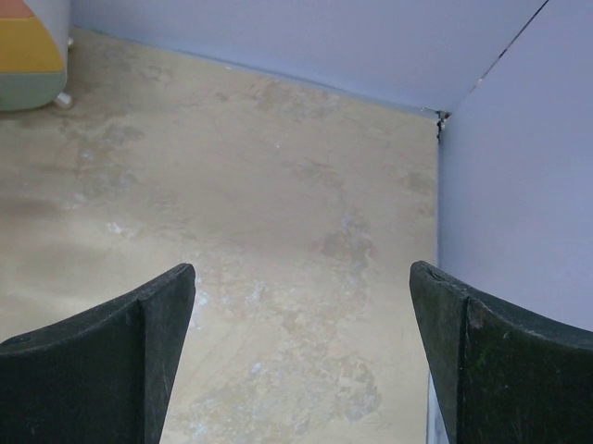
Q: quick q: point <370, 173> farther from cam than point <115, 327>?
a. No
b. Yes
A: b.
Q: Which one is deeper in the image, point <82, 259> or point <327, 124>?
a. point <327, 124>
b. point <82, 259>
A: a.
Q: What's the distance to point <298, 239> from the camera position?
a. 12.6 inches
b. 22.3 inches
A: b.
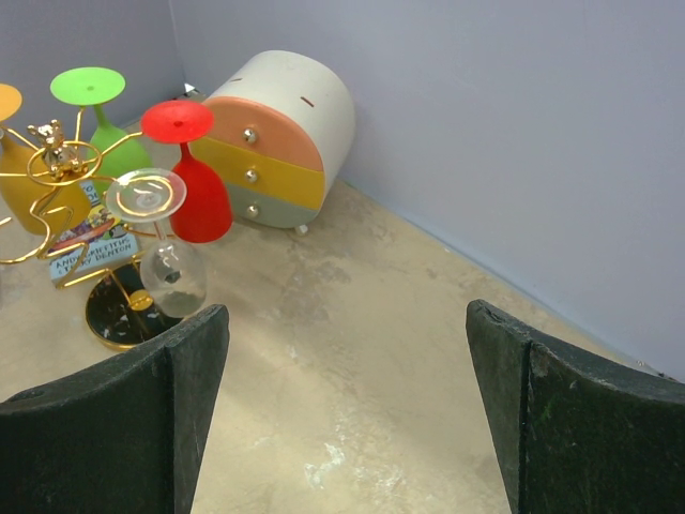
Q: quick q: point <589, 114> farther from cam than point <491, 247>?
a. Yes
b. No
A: b.
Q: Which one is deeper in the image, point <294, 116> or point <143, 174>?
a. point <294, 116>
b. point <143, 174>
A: a.
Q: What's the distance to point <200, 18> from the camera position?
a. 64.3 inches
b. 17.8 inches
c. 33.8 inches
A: c.
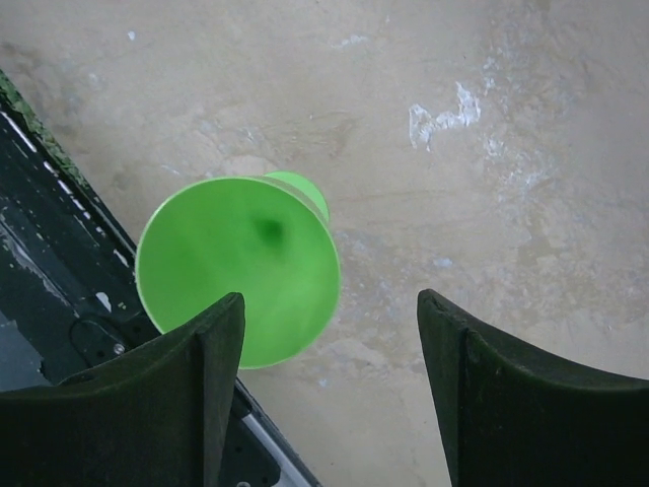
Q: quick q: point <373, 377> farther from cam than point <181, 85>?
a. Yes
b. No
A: a.
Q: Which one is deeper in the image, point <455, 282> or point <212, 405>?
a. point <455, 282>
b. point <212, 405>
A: a.
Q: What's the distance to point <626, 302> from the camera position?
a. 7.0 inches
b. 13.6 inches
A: b.
